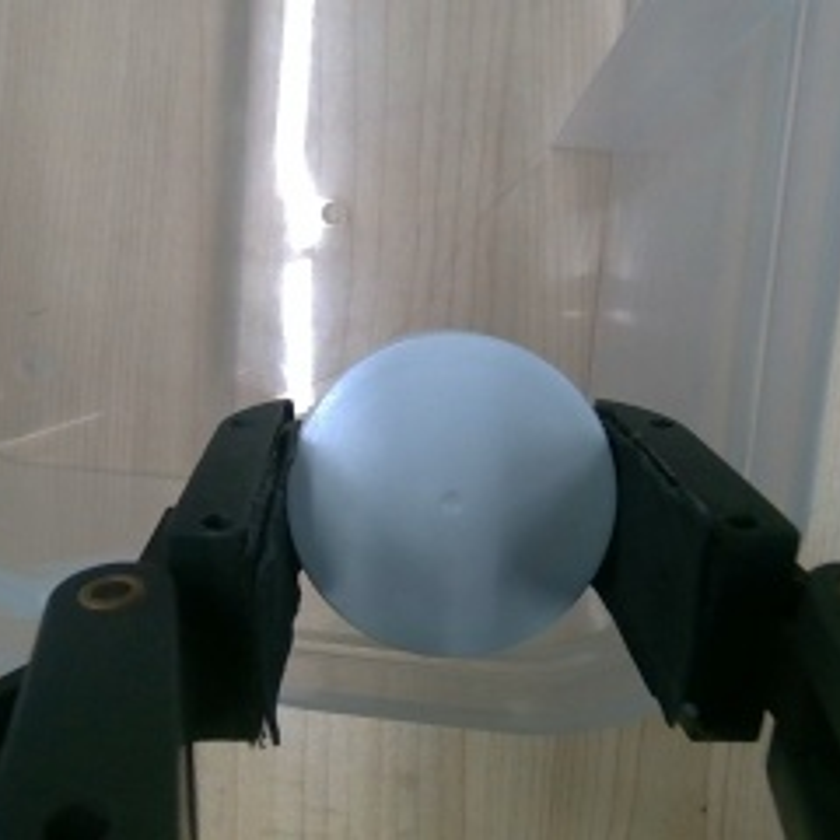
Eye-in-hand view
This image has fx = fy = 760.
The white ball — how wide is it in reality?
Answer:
The span of the white ball from edge to edge is 3.9 cm.
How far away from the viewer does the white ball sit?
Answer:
From where the picture was taken, the white ball is about 9.0 cm away.
